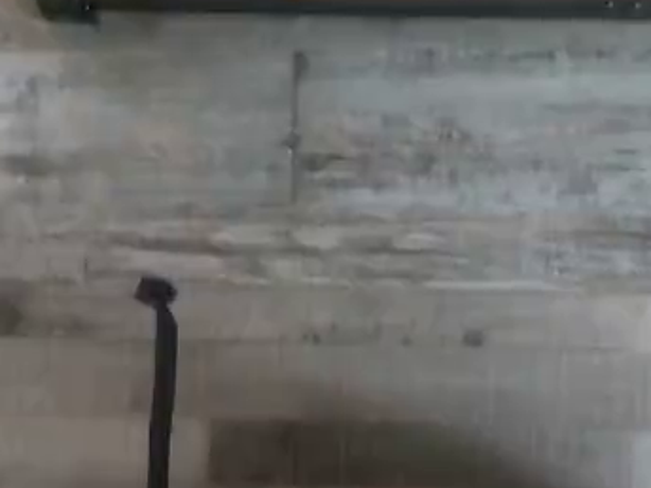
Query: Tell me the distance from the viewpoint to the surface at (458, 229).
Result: 96.3 cm from the camera.
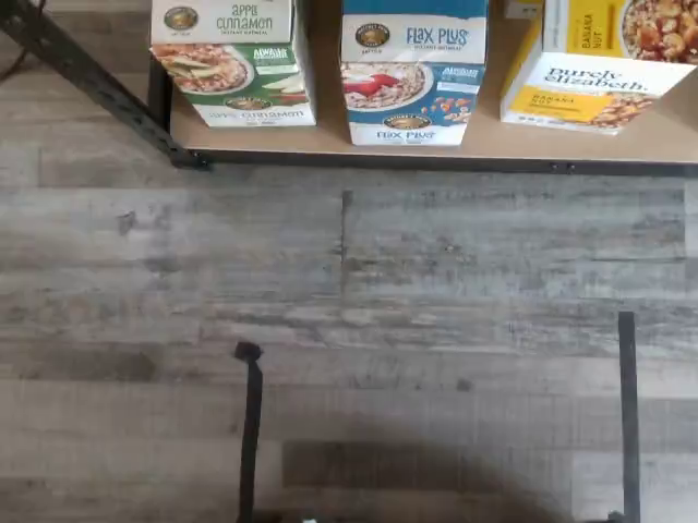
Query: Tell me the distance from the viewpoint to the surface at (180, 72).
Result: 61.6 cm from the camera.
